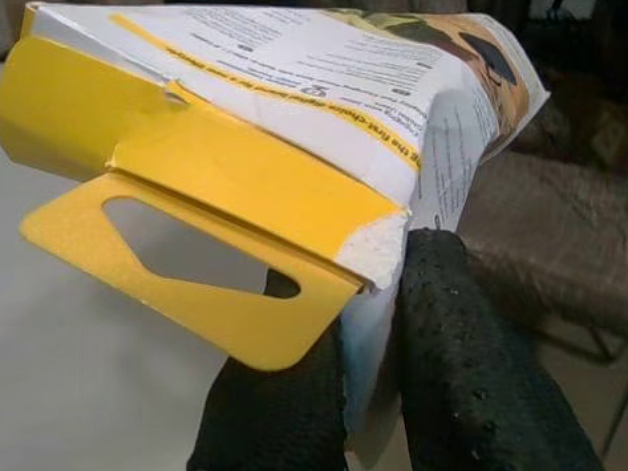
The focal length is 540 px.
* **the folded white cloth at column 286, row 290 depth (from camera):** No folded white cloth visible
* **Euclidean distance the spot at column 242, row 386 to the spot at column 36, row 114:** 4.9 centimeters
